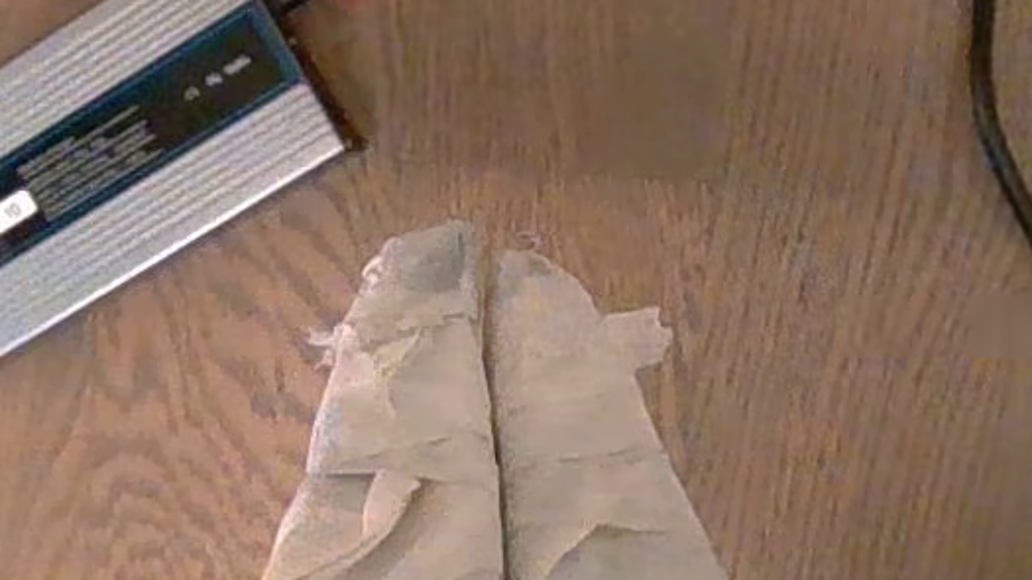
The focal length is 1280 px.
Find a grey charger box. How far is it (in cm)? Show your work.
Location: (154, 116)
Edges: (5, 66), (133, 275)
Span in the image = sqrt((133 - 5)**2 + (275 - 66)**2) = 245 px
Physical span ~ 10.2 cm
Distance from the camera = focal length * physical span / span in the image = 1280 * 10.2 / 245 = 53.3 cm
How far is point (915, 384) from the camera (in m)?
0.537
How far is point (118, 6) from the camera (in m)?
0.517
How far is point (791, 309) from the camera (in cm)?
54.0
